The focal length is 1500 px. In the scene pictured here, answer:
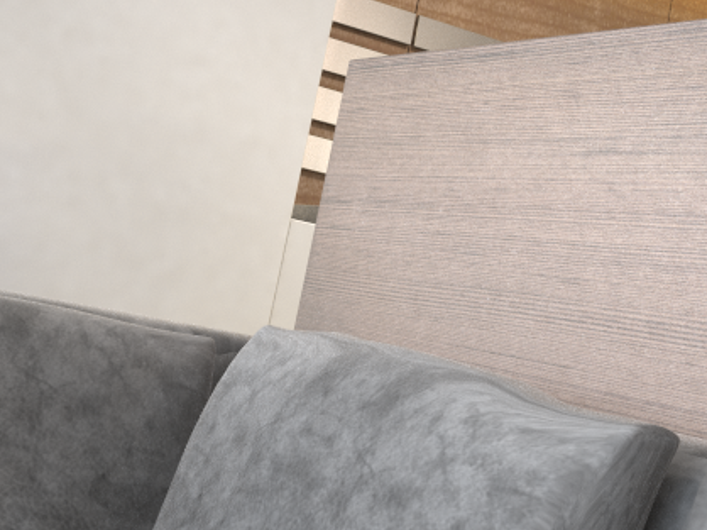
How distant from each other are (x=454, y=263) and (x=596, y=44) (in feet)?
1.03

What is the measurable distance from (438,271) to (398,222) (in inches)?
4.9

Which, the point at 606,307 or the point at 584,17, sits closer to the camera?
the point at 606,307

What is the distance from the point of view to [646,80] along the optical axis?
1.47m

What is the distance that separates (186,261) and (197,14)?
41 cm

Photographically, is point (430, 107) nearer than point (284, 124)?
Yes

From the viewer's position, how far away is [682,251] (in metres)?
1.38

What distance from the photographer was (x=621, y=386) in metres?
1.42

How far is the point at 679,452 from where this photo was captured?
115cm

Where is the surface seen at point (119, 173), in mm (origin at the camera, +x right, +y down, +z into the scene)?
(-376, -148, 2444)

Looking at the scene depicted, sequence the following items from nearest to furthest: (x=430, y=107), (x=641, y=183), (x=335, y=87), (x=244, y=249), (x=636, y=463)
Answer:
1. (x=636, y=463)
2. (x=641, y=183)
3. (x=430, y=107)
4. (x=244, y=249)
5. (x=335, y=87)

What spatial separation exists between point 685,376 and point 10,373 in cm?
66

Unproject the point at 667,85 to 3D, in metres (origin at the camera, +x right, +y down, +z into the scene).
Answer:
(0.31, -0.17, 1.44)

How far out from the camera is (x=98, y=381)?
1582mm

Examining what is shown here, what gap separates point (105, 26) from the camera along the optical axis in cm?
241

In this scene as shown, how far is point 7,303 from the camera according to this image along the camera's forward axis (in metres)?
1.57

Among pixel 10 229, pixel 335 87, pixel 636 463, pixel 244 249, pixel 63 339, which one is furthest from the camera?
pixel 335 87

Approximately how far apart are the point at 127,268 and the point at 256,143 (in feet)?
0.98

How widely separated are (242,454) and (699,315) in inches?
16.8

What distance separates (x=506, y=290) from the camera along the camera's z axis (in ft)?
5.30

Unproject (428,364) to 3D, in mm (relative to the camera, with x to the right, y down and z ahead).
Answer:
(65, 83, 1304)

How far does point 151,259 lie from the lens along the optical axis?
2479mm
